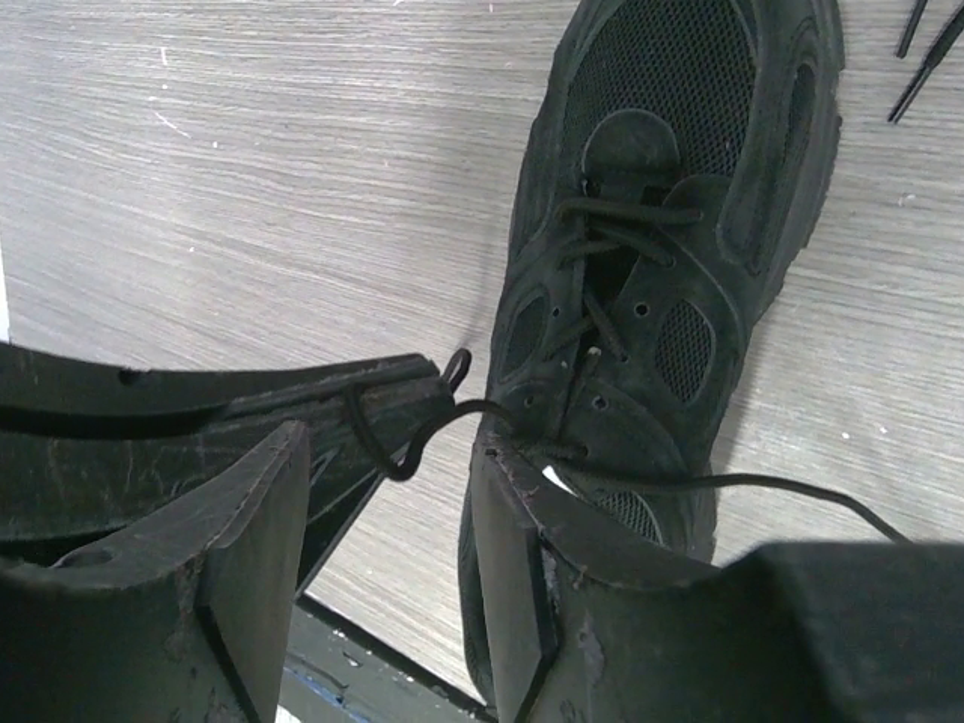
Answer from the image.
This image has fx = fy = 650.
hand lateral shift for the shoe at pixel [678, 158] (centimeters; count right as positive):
8.4
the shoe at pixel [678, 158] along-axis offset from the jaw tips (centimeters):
8.5
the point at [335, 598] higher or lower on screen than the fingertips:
lower
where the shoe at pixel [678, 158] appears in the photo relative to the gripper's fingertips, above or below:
above
